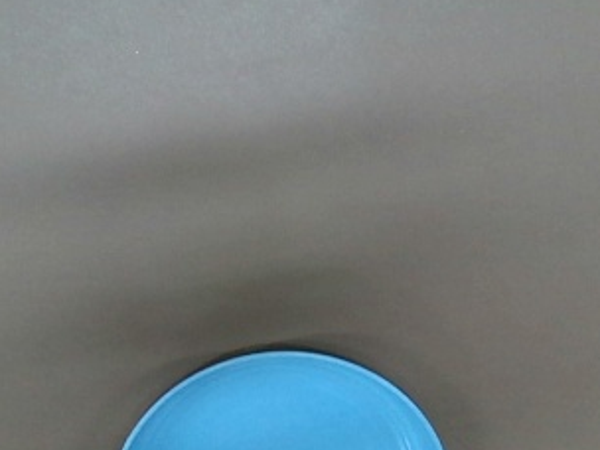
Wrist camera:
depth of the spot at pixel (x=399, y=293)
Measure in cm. 44.3 centimeters
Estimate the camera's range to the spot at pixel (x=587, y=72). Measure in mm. 428 millimeters
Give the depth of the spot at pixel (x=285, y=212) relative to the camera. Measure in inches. 16.8 inches
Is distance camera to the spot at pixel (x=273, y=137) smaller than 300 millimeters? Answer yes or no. No
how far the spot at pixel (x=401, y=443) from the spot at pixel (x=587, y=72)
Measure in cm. 23.4 centimeters
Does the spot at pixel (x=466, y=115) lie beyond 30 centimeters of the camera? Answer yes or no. Yes
